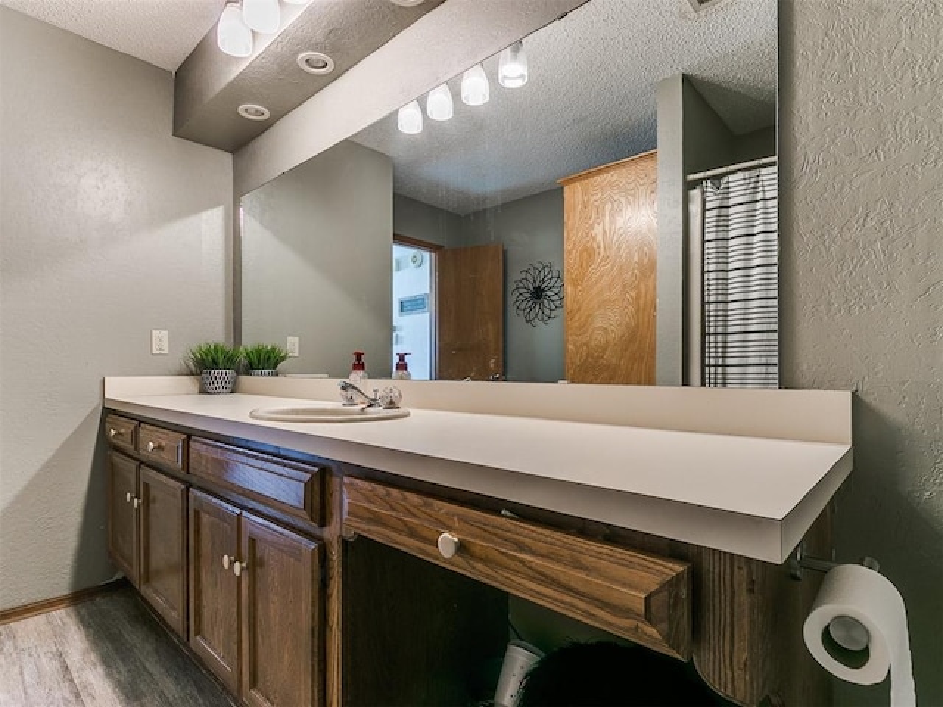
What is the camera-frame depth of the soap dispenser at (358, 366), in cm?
173.7
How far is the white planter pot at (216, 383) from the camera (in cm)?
226.0
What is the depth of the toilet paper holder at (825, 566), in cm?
67.8
